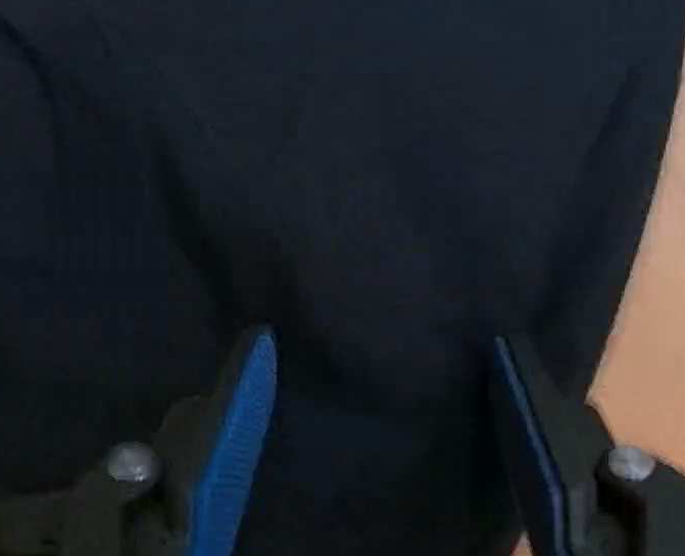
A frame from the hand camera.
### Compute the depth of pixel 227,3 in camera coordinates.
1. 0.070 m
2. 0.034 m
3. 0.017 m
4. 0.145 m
4

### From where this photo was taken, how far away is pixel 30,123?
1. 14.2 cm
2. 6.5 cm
1

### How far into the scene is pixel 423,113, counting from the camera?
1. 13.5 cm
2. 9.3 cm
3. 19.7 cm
1

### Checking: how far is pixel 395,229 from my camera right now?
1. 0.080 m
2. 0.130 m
2

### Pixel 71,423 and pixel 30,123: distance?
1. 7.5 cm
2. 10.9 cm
1

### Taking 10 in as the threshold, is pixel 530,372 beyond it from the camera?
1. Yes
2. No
2

